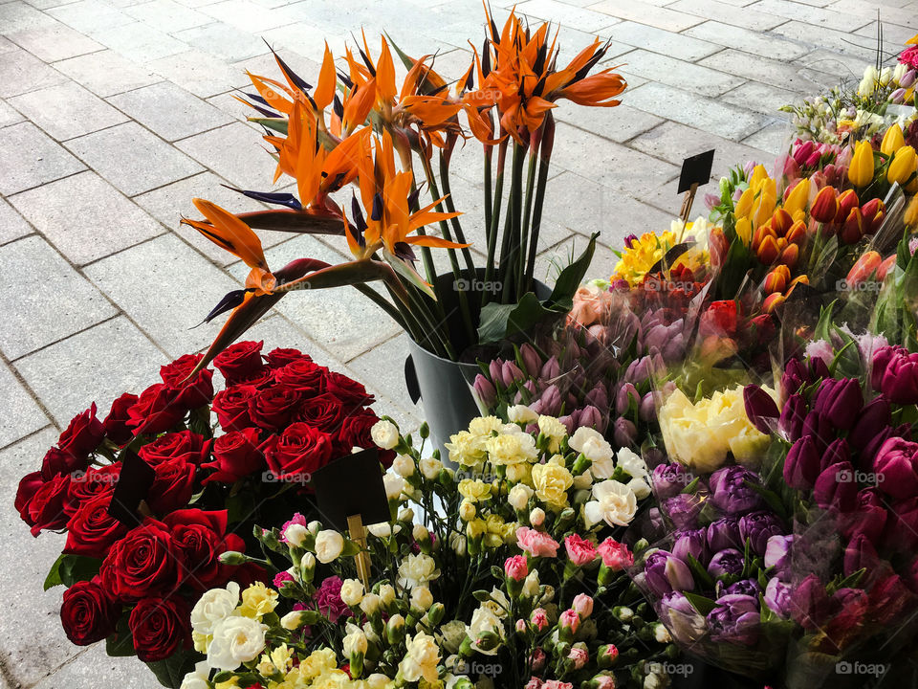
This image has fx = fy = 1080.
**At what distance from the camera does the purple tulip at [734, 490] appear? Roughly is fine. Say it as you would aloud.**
One thousand nine millimetres

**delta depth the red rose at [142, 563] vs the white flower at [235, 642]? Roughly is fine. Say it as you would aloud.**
One hundred seventy-nine millimetres

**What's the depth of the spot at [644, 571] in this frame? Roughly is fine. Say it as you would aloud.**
One thousand eighteen millimetres

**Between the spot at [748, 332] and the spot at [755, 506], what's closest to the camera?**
The spot at [755, 506]

